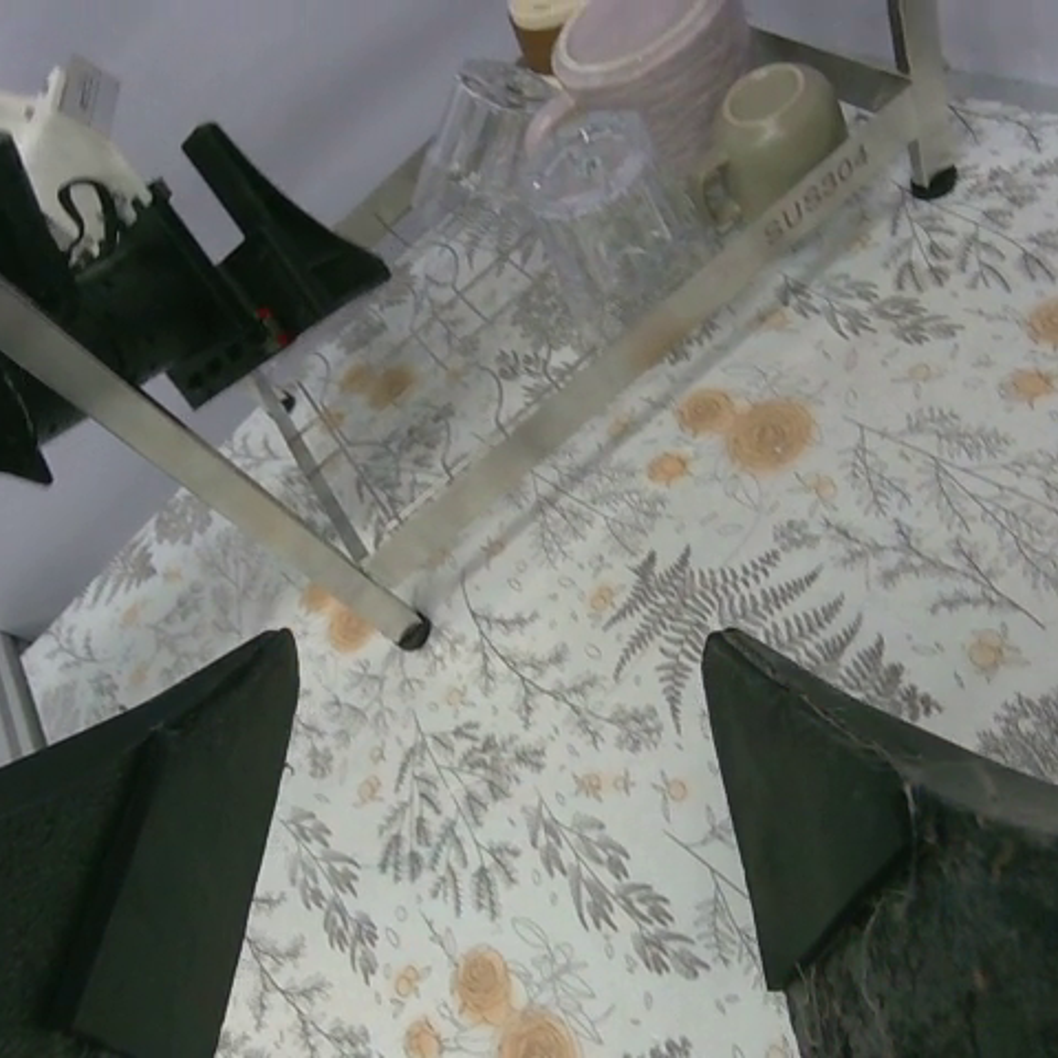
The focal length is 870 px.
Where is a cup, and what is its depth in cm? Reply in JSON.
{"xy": [779, 122], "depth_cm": 40.4}
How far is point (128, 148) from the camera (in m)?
0.587
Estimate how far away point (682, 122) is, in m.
0.439
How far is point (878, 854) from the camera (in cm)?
8.1
